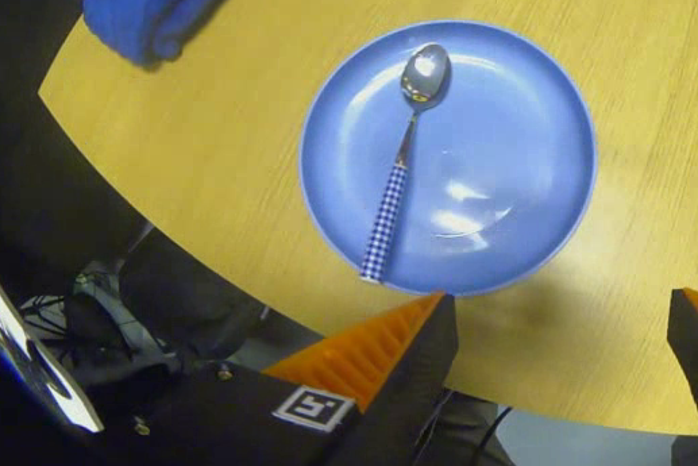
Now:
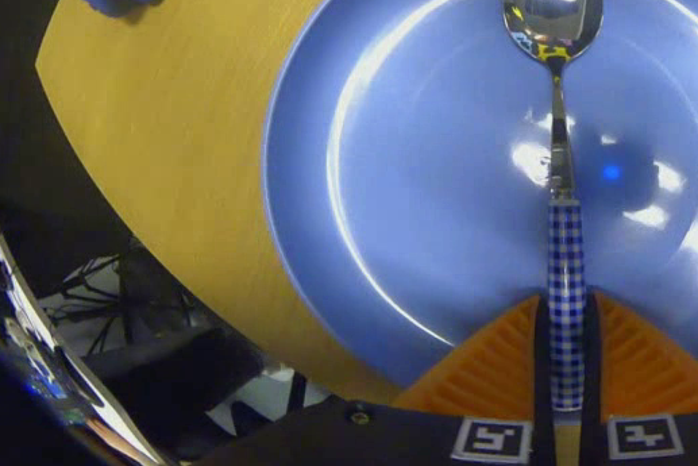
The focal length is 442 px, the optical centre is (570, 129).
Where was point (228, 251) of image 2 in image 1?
[224, 216]
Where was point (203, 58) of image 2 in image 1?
[212, 98]
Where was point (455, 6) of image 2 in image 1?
[366, 74]
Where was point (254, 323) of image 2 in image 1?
[236, 262]
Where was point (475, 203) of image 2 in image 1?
[374, 173]
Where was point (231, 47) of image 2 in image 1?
[233, 92]
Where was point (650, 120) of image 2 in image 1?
[460, 130]
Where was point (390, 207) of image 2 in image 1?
[330, 176]
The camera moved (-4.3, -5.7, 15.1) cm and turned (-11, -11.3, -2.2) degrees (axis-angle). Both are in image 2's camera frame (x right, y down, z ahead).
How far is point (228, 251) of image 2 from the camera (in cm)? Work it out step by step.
Match in image 1: (224, 216)
Lens distortion: too large to triangulate
Depth by eye ≈ 16.0 cm
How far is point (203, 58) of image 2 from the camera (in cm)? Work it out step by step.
Match in image 1: (212, 98)
Lens distortion: too large to triangulate
Depth by eye ≈ 17.5 cm
